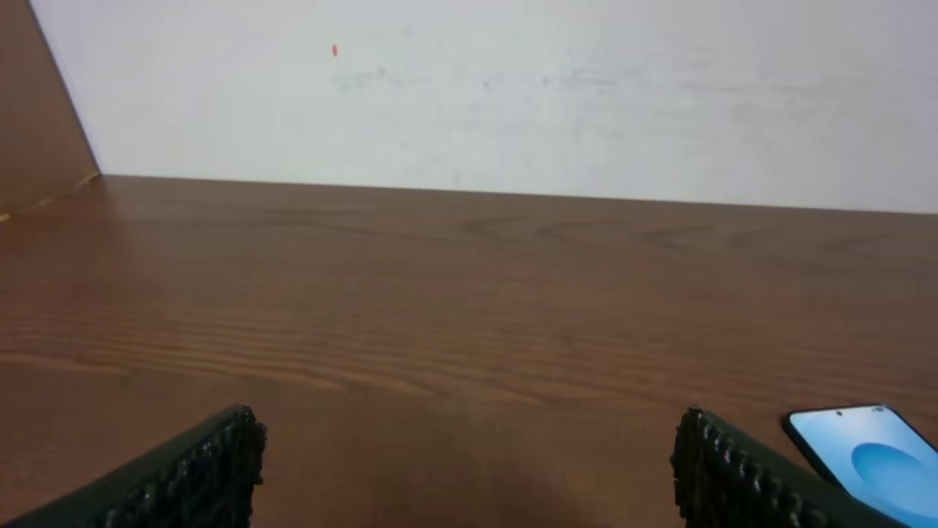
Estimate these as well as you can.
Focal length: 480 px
the phone seen at (861, 446) horizontal offset from tool tip: right by 23.3 centimetres
gripper-frame vertical shift to the phone seen at (861, 446): down by 15.0 centimetres
the phone seen at (861, 446) along-axis offset from the gripper tips: 13.5 centimetres
